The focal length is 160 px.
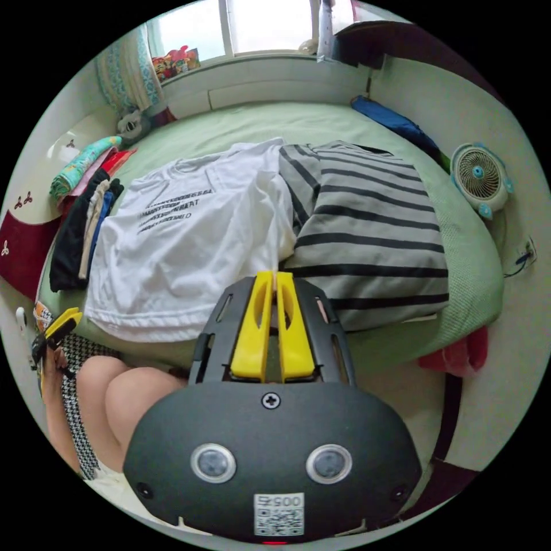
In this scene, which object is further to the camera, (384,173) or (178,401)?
(384,173)

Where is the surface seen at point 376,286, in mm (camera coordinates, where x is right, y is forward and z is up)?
(101, 147, -8)

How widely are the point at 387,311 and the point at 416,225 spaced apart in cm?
13.0

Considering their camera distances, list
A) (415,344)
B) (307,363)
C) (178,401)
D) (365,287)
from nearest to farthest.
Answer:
(178,401), (307,363), (365,287), (415,344)

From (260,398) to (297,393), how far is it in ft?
0.041

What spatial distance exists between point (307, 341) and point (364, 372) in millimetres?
196

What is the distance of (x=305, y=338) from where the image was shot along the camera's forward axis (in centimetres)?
7.3

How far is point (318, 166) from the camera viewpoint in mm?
186

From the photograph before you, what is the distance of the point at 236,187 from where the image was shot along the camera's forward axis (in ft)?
0.901

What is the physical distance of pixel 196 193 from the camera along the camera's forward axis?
0.285 meters

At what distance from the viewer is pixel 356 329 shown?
0.150 metres

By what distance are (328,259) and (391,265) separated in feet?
0.245

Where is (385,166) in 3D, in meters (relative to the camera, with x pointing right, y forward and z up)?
(0.182, 0.195, 0.191)

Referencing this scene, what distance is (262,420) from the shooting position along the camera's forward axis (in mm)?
39

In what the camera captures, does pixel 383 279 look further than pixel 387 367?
No

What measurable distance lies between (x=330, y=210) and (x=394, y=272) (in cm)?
9.8

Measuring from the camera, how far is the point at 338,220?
161 mm

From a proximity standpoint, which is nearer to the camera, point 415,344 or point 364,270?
point 364,270

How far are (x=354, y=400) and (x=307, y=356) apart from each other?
0.028 metres

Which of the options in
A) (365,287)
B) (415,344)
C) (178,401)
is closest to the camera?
(178,401)

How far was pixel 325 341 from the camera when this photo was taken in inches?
2.79

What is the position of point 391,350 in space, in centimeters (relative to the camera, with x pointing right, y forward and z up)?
(16.3, 18.4, -10.4)

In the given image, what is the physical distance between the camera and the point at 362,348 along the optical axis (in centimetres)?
18.2
